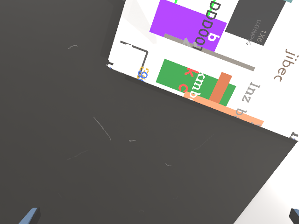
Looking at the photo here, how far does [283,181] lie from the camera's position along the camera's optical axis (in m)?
0.249

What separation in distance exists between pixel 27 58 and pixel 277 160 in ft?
0.828

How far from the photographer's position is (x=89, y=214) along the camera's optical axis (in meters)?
0.294

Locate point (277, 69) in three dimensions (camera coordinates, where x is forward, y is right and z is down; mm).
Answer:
(204, 99, -33)

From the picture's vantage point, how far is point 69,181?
283mm

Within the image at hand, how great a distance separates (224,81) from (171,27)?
60mm

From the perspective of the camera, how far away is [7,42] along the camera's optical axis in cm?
24.2

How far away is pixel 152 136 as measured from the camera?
0.827 feet

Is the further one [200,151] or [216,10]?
[200,151]

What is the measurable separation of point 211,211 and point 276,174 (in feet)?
0.243

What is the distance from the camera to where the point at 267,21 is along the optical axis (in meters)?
0.194

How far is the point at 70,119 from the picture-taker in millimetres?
259

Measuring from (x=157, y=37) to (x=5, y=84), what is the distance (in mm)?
160

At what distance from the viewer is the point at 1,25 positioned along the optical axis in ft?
0.781

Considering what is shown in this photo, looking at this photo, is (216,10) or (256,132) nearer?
(216,10)

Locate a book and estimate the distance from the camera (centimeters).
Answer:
[244, 60], 20.5 centimeters

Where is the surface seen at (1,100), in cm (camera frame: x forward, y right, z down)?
(26.3, -15.1, -1.2)
